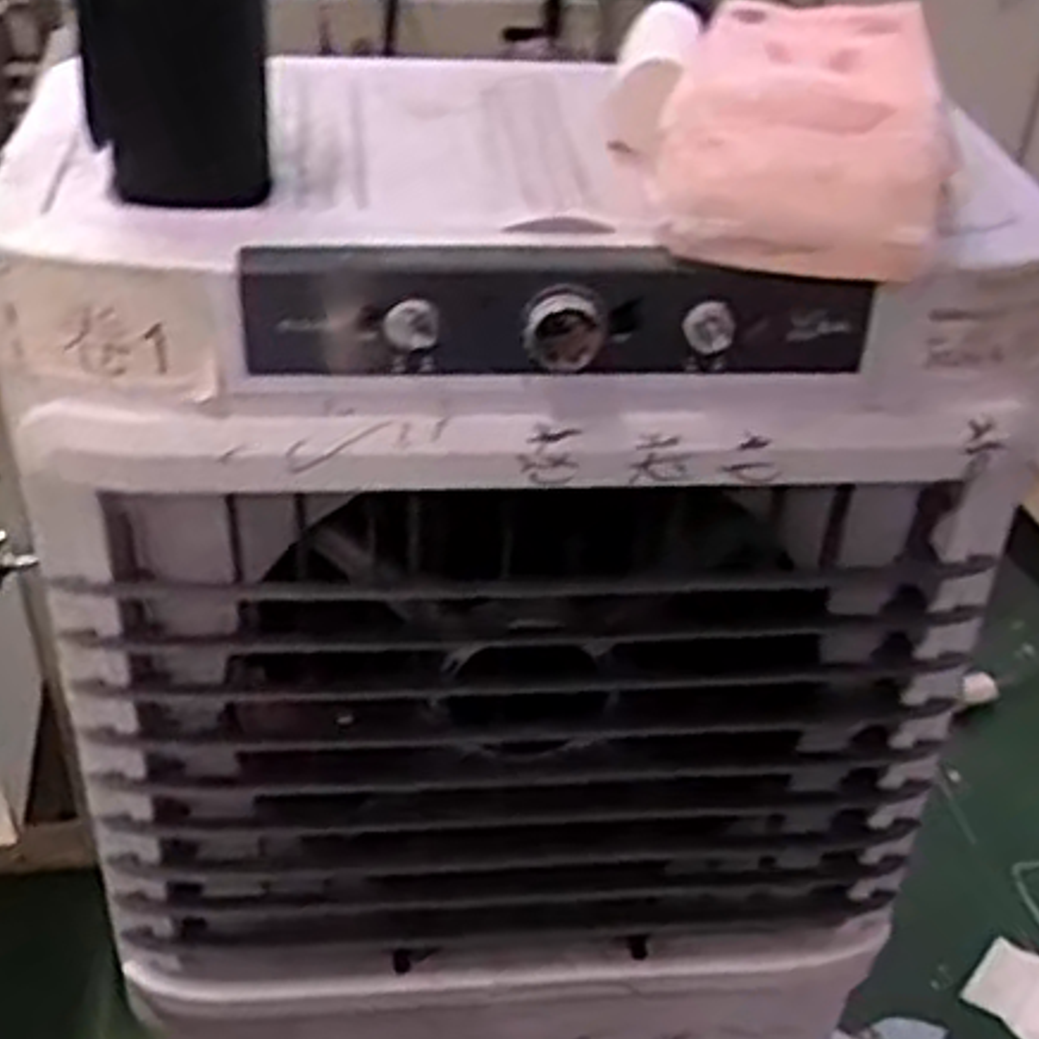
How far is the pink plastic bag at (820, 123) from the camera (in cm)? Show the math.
Edges: (650, 160), (955, 160)
True size: about 19.3 cm
Size in pixels = 955 - 650 = 305 px
Focal length: about 1390 px
Depth = focal length * true size / size in pixels = 1390 * 19.3 / 305 = 88.0 cm
